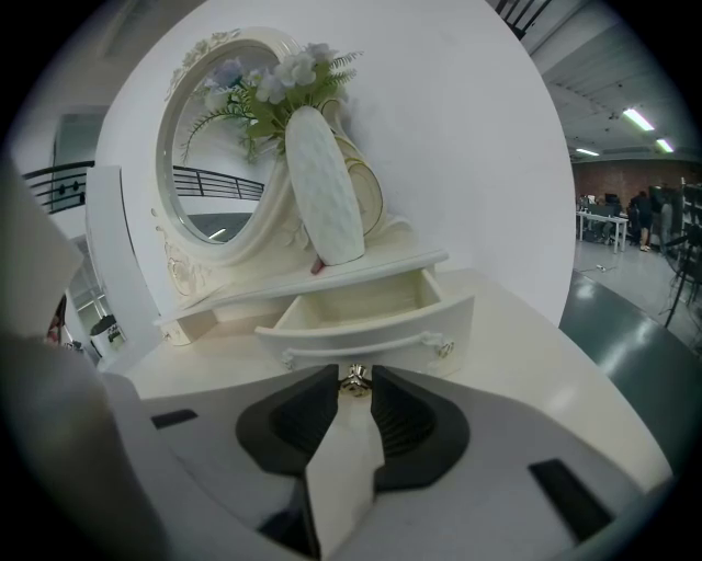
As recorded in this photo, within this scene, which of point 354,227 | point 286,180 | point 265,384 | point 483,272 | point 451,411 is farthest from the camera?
point 483,272

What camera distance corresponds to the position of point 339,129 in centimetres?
22.1

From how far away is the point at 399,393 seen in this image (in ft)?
0.24

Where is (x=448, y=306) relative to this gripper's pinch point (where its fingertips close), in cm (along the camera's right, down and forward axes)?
(7.5, -3.6, 0.3)

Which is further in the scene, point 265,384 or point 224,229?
point 224,229

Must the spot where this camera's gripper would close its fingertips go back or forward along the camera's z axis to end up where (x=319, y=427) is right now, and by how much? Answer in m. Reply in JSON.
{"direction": "back", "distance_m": 0.029}

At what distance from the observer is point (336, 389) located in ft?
0.32

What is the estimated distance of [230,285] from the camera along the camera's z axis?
34.5cm

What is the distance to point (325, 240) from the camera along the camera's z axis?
0.19 meters

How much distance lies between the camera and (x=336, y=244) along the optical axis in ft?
0.64

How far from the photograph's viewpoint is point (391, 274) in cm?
15.4

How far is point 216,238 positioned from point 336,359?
0.43m

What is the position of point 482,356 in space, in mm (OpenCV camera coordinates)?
(138, 79, 142)

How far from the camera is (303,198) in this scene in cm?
17.4

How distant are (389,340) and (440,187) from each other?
0.949 ft

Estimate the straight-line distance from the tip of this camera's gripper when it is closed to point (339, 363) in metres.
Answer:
0.01

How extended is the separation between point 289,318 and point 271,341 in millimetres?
33

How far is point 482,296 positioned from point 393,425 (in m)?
0.24

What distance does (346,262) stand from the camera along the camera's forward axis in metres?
0.20

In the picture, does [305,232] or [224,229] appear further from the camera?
[224,229]

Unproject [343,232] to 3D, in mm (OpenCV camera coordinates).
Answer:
(-11, -59, 189)

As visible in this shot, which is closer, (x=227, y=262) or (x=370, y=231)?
(x=370, y=231)

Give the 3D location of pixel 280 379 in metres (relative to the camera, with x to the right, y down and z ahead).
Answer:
(-0.040, 0.053, 0.079)

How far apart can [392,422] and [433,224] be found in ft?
1.01

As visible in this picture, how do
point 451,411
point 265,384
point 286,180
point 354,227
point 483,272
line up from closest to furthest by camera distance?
point 451,411 → point 265,384 → point 354,227 → point 286,180 → point 483,272

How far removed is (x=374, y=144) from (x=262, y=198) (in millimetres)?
226

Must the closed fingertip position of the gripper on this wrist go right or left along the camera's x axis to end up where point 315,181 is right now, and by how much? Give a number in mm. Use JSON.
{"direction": "left", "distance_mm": 35}
